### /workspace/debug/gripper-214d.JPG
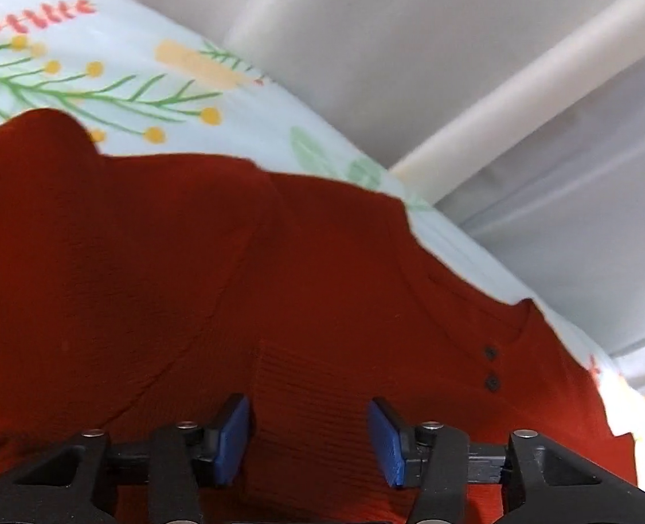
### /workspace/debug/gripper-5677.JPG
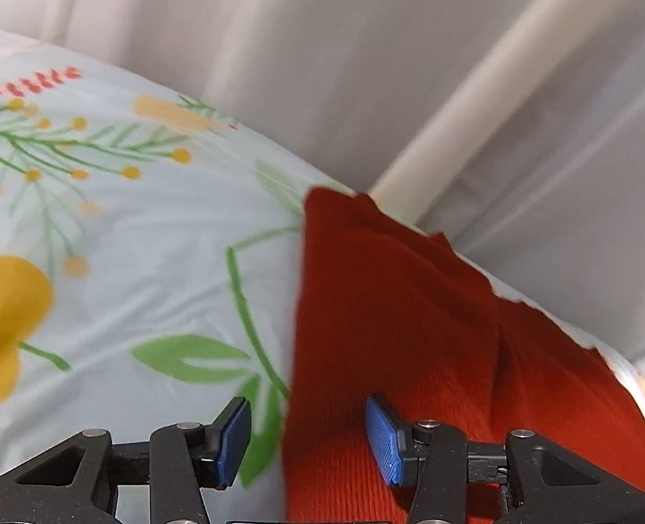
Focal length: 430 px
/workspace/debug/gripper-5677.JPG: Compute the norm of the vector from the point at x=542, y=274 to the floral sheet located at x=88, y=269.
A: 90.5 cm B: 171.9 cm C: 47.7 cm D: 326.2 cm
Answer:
C
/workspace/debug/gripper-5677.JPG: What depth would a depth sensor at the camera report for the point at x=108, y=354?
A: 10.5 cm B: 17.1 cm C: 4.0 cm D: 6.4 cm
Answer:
B
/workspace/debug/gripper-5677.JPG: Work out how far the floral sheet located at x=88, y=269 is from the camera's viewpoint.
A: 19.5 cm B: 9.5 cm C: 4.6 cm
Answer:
A
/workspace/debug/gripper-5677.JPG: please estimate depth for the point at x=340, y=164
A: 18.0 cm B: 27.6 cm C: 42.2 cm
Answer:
C
